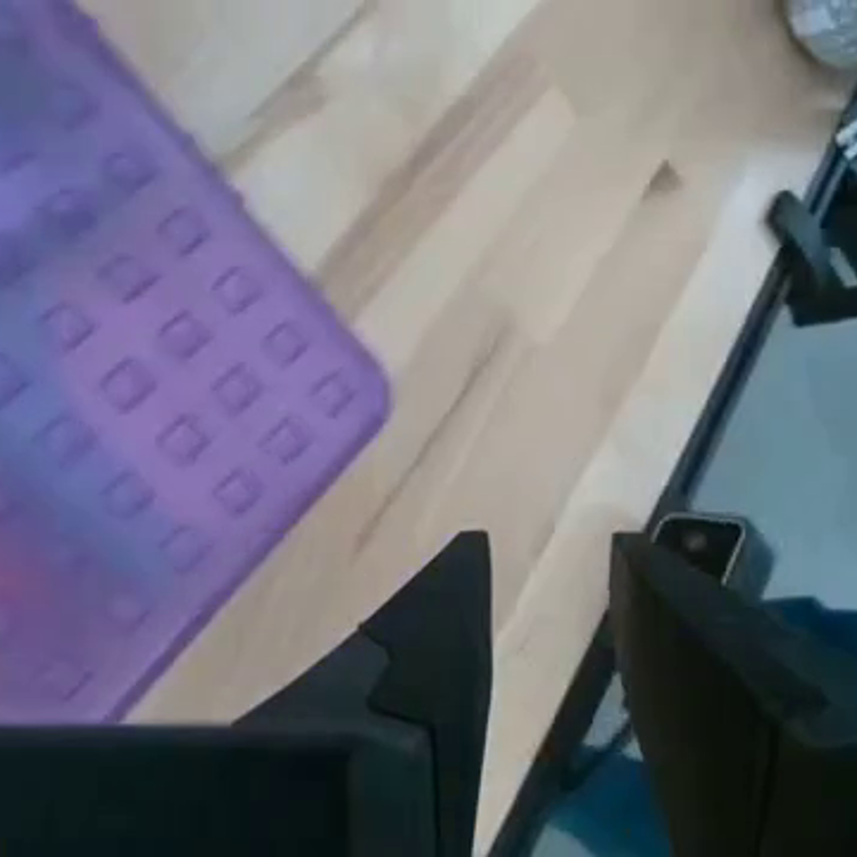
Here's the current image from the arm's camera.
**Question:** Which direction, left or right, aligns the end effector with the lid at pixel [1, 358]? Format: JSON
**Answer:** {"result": "left"}

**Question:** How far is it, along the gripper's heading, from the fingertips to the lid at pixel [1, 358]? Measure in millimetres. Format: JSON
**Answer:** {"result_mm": 53}

